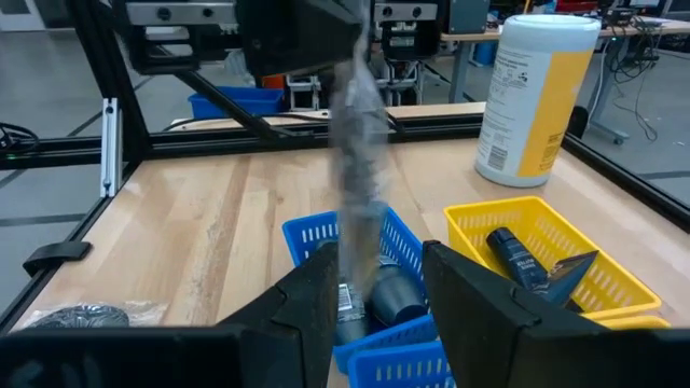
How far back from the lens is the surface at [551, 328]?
5.7 cm
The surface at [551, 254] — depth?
35.3 cm
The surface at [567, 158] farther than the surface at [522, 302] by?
50.5 cm
